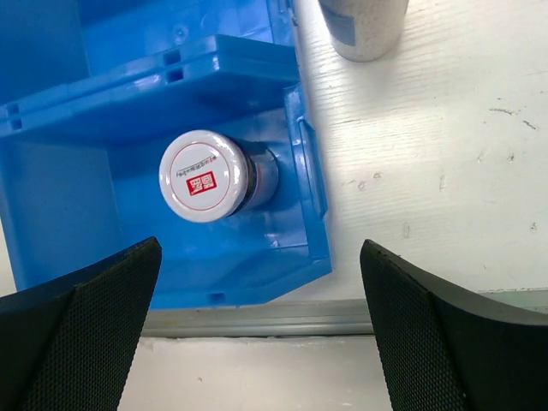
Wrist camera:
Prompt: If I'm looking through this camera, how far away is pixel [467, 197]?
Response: 26.8 cm

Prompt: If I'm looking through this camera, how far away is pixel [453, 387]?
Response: 7.3 cm

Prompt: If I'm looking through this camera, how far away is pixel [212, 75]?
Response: 19.9 cm

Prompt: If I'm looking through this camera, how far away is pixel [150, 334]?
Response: 36.1 cm

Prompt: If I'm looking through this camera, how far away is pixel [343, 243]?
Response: 29.9 cm

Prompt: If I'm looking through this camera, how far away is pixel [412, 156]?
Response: 27.5 cm

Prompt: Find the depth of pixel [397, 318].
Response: 10.5 cm

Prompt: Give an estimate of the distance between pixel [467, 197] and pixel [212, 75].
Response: 21.6 cm

